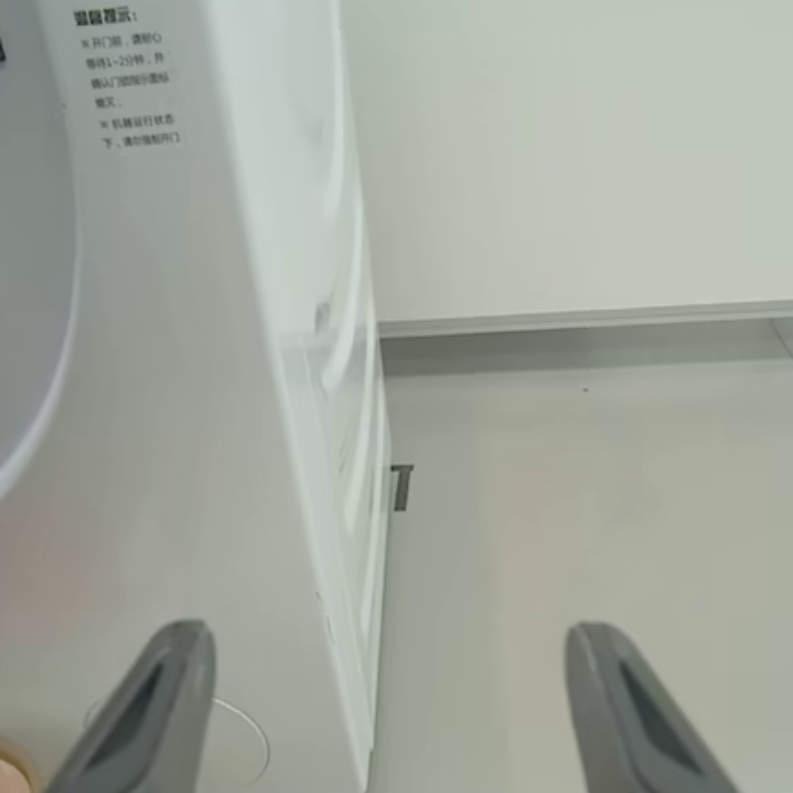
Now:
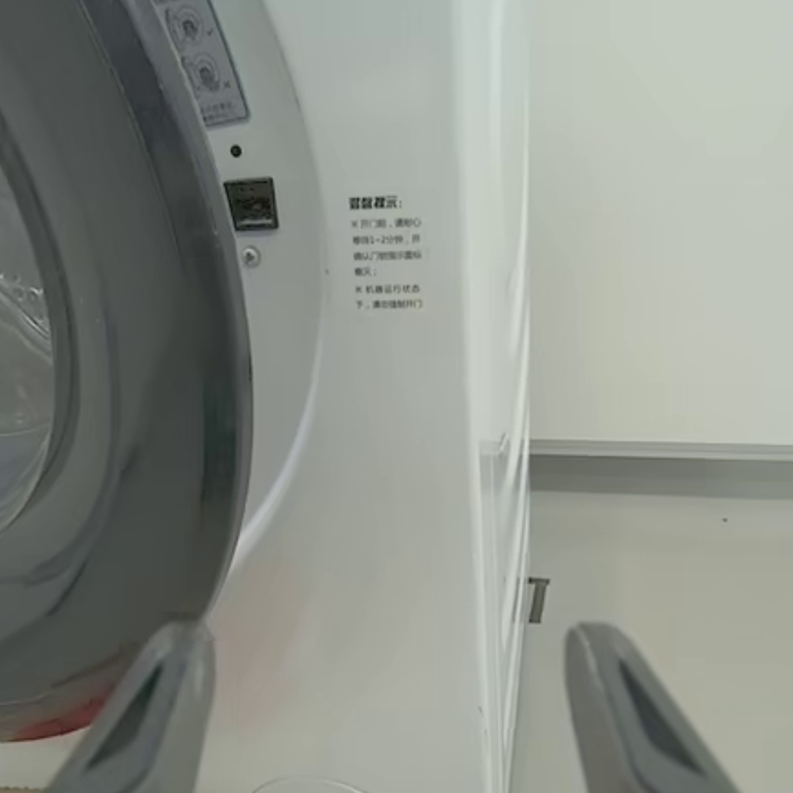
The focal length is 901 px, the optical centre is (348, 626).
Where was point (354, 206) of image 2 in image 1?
[81, 22]
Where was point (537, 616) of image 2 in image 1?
[402, 504]
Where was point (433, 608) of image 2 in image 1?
[249, 492]
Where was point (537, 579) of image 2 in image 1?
[400, 466]
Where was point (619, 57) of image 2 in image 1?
out of view
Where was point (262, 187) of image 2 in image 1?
out of view
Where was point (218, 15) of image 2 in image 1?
out of view
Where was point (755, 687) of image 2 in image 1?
[618, 555]
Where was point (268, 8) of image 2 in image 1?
out of view
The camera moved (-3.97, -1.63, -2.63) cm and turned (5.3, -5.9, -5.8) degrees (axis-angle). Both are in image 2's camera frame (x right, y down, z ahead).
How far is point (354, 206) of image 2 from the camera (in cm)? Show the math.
Same point in image 1: (81, 22)
Lens distortion: small
Corrected for the turn = (81, 22) rotated by (-5.3, 5.9, 5.8) degrees = (244, 130)
Shift in x = 244 - 354 = -110 px
Pixels from centre = 244 - 348 = -104 px
Depth = (focal length × move right - pixels from centre × move ahead) / shift = (901 × (-3.97) - (-104) × (-2.63)) / (-110) = (-3576.97 - 273.52) / (-110) = -3850.49 / (-110) = 35.0 cm
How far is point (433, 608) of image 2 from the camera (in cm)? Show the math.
Same point in image 1: (249, 492)
Lens distortion: small
Corrected for the turn = (249, 492) rotated by (-5.3, 5.9, 5.8) degrees = (352, 572)
Shift in x = 352 - 433 = -81 px
Pixels from centre = 352 - 348 = 4 px
Depth = (focal length × move right - pixels from centre × move ahead) / shift = (901 × (-3.97) - 4 × (-2.63)) / (-81) = (-3576.97 - (-10.52)) / (-81) = -3566.45 / (-81) = 44.0 cm
